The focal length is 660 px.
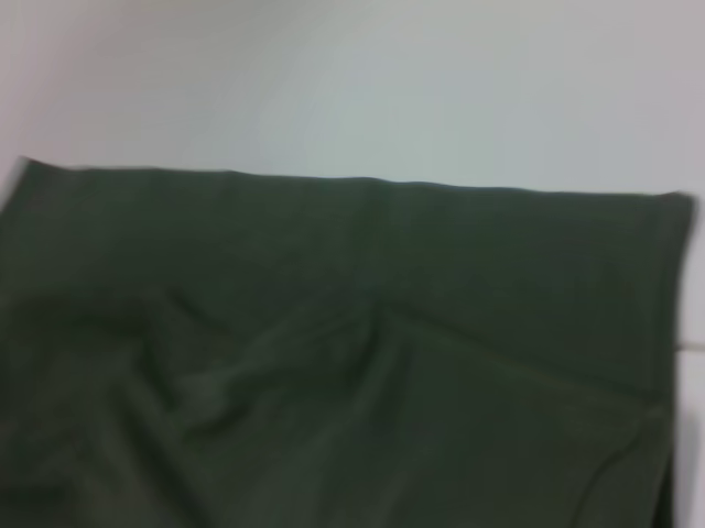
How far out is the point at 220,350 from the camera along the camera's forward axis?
1.377 ft

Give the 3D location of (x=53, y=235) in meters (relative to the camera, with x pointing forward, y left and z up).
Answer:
(0.537, 0.243, 0.025)

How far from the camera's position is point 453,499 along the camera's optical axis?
0.32 m

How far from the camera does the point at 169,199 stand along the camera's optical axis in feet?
1.74

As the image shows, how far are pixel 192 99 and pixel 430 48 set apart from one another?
0.744ft

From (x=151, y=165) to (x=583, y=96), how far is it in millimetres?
356

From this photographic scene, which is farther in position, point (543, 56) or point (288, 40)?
point (288, 40)

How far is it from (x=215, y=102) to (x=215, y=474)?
37.0 cm

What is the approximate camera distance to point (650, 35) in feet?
1.71

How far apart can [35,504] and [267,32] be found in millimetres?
484

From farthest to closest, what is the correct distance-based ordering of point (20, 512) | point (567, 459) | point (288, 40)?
point (288, 40), point (20, 512), point (567, 459)

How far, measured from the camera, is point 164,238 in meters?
0.50

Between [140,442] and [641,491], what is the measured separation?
0.885 feet

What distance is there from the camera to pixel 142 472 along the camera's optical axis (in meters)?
0.38

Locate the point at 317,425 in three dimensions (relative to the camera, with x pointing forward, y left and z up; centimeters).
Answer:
(36.7, 2.2, -8.7)

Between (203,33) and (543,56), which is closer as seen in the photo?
(543,56)

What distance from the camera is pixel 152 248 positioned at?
49.8 centimetres

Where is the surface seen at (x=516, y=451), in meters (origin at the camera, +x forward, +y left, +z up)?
(0.329, -0.077, -0.091)

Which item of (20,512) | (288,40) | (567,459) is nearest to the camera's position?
(567,459)

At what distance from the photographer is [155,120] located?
0.62 meters

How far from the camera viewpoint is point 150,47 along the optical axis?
72.2 cm

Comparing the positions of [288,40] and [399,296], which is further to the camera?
[288,40]

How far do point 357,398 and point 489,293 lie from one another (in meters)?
0.10
